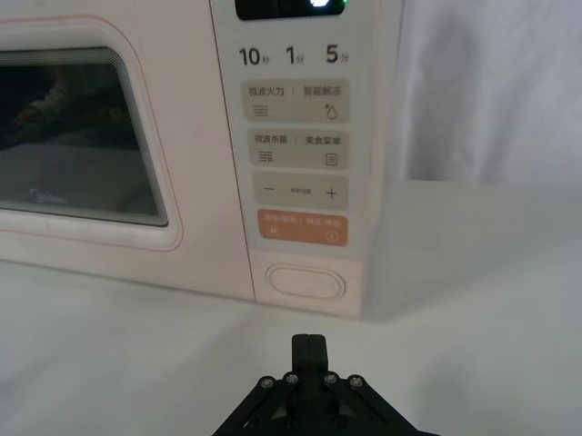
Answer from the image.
Q1. Actual length of the orange key, please. In mm, please.
A1. about 60 mm

Q2. How long is it, the button? In mm, please.
A2. about 58 mm

Q3. Measure how far the button seen at (x=306, y=282) and the orange key seen at (x=305, y=228) are from each other. In mm, please.
A3. about 47 mm

